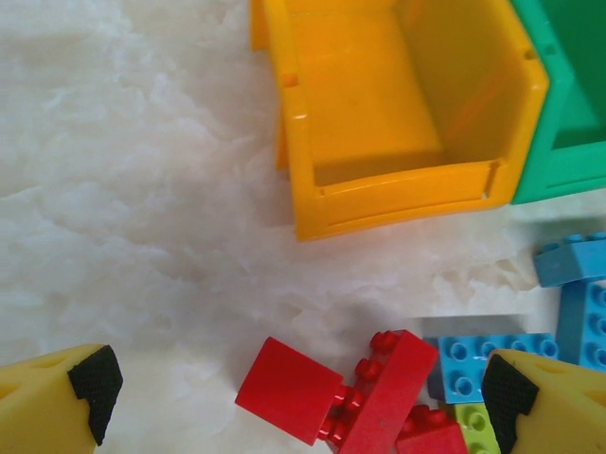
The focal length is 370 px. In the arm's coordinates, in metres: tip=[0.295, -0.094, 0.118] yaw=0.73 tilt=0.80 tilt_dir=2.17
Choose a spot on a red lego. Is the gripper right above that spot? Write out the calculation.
Red lego: at (428, 432)
Where the gripper would land: (276, 362)
Error right in the image ≈ 0.068 m
Error up in the image ≈ -0.030 m
Image right, in the arm's axes = (cos(yaw), sin(yaw)) = (cos(0.73), sin(0.73)) = (0.745, 0.667)
Image up, in the arm's axes = (-sin(yaw), cos(yaw)) = (-0.667, 0.745)
Move = error right × image right + error up × image up = 0.068 × (0.745, 0.667) + (-0.030) × (-0.667, 0.745) = (0.071, 0.023) m
New position = tip + move = (0.295, -0.094) + (0.071, 0.023) = (0.366, -0.071) m
Distance to move = √(0.071² + 0.023²) = 0.075 m
Lined up (within 0.02 m)? 0.075 ≥ 0.02, so no
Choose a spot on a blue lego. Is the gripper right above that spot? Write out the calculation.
Blue lego: at (573, 260)
Where the gripper would land: (276, 362)
Error right in the image ≈ 0.159 m
Error up in the image ≈ 0.051 m
Image right, in the arm's axes = (cos(yaw), sin(yaw)) = (cos(0.73), sin(0.73)) = (0.745, 0.667)
Image up, in the arm's axes = (-sin(yaw), cos(yaw)) = (-0.667, 0.745)
Move = error right × image right + error up × image up = 0.159 × (0.745, 0.667) + 0.051 × (-0.667, 0.745) = (0.084, 0.144) m
New position = tip + move = (0.295, -0.094) + (0.084, 0.144) = (0.379, 0.050) m
Distance to move = √(0.084² + 0.144²) = 0.167 m
Lined up (within 0.02 m)? 0.167 ≥ 0.02, so no
